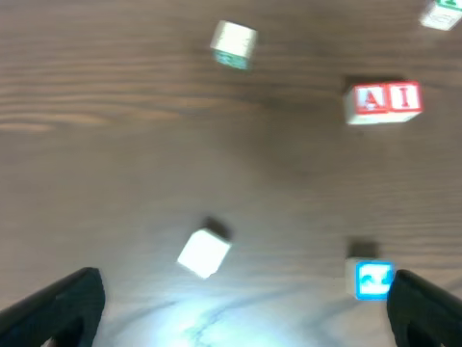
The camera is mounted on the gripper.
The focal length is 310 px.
Prompt: What move in the gripper's own frame would carry the fingertips to the gift-picture cube at pixel <436, 13>? Answer in a sentence.
Response: To bring the fingertips to the gift-picture cube at pixel <436, 13>, the gripper must move 19.2 cm right, 7.9 cm up and 27.6 cm forward.

